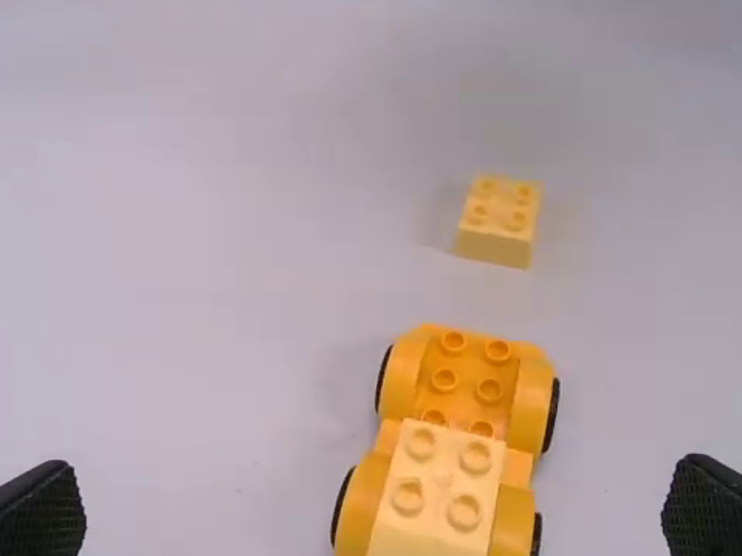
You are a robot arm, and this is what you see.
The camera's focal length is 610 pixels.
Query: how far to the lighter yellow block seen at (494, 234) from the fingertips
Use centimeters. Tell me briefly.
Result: I estimate 17.8 cm.
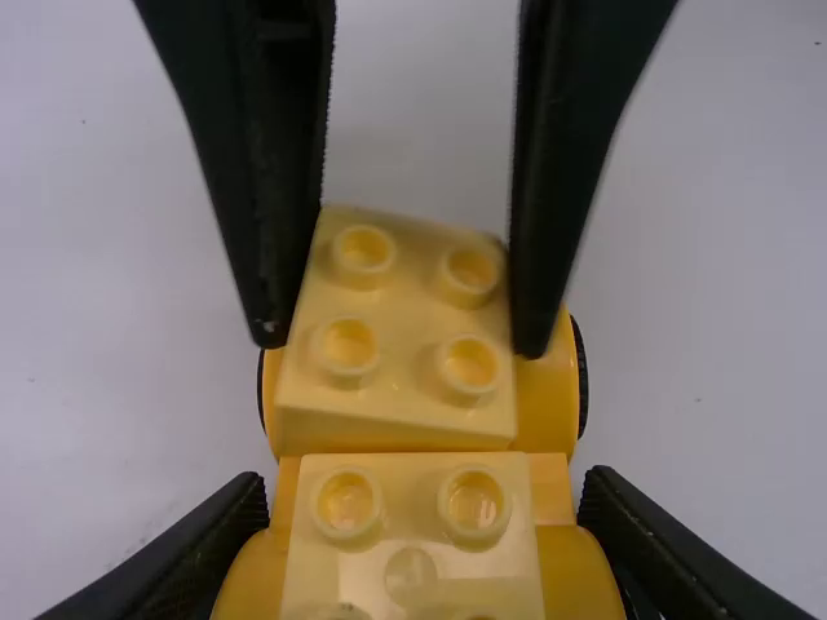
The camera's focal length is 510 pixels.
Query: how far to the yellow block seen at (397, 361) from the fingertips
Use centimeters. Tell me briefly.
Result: I estimate 3.7 cm.
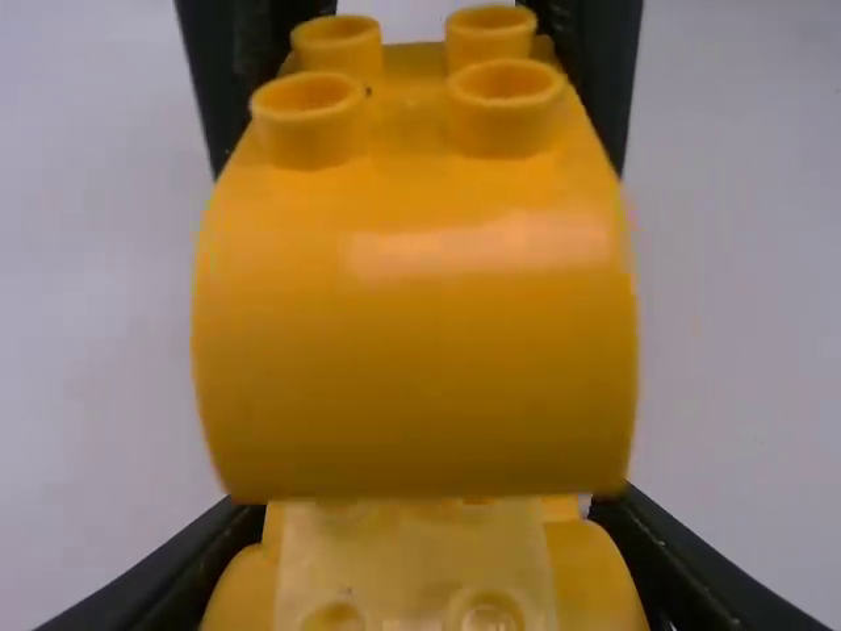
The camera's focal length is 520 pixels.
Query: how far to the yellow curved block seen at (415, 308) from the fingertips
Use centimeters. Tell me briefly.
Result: I estimate 6.1 cm.
